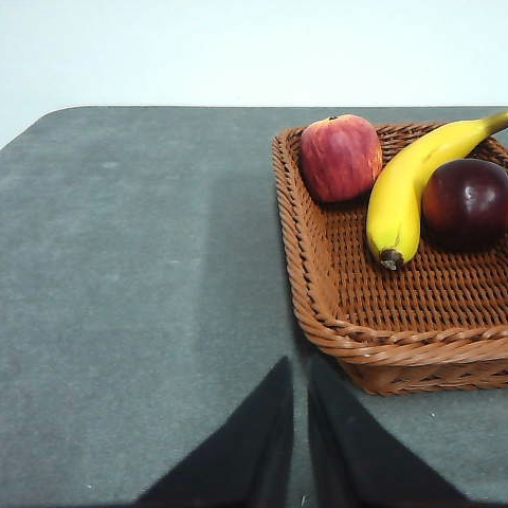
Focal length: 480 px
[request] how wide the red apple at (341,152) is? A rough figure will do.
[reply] ~68 mm
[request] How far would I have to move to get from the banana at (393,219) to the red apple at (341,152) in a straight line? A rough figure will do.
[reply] ~79 mm
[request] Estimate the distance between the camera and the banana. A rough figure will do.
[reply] ~336 mm
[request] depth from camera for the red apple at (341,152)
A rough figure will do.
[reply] ~381 mm
